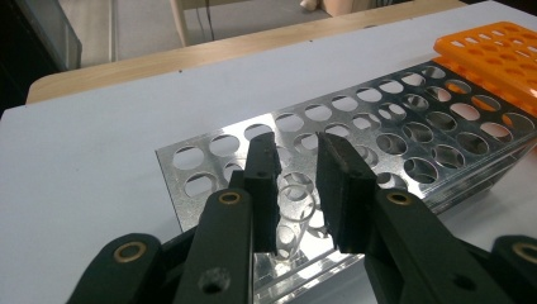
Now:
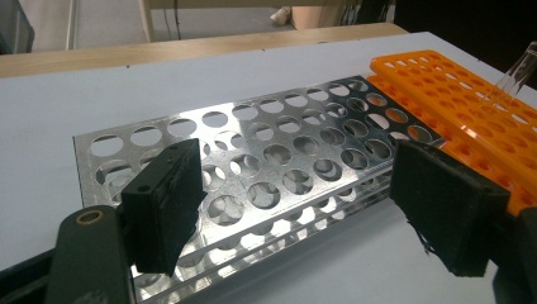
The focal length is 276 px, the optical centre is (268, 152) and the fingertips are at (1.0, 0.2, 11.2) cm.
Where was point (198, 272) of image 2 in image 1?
[287, 287]
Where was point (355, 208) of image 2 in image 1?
[440, 209]
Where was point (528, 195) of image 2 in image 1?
out of view
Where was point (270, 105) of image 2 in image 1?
[342, 102]
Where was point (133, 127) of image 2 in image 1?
[210, 136]
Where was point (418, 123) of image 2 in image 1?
[514, 110]
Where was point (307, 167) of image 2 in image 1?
[397, 169]
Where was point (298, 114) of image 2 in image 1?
[375, 110]
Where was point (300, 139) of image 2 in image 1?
[384, 138]
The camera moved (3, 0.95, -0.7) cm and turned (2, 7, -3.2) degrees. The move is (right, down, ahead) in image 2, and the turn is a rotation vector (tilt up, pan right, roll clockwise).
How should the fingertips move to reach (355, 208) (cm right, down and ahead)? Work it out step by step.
Same point in image 1: (440, 209)
Lens distortion: small
Corrected for the turn = (440, 209) rotated by (-2, -7, 3.2) degrees = (394, 223)
Disparity in x = 394 - 355 = 39 px
Pixels from centre = 394 - 268 = 126 px
Depth = (focal length * move right - pixels from centre * move ahead) / disparity = (276 * 3 - 126 * (-0.7)) / 39 = (828 - (-88.2)) / 39 = 916.2 / 39 = 23.5 cm
Right of the camera = (x - centre x) * depth / focal length = (355 - 268) * 23.5 / 276 = 7.4 cm
Down from the camera = (y - centre y) * depth / focal length = (208 - 152) * 23.5 / 276 = 4.8 cm
Offset = (right, down, depth) - fingertips = (7.4, 4.8, 23.5) - (1.0, 0.2, 11.2) = (6.4, 4.6, 12.3) cm
Between the fingers? no
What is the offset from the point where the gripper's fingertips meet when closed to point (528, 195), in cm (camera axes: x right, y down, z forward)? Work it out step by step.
Same point in image 1: out of view, so can't triangulate
Estimated depth: about 24.5 cm
Right of the camera: about 23.3 cm
Down from the camera: about 3.9 cm
Offset = (right, down, depth) - fingertips = (23.3, 3.9, 24.5) - (1.0, 0.2, 11.2) = (22.3, 3.7, 13.3) cm
Between the fingers? no
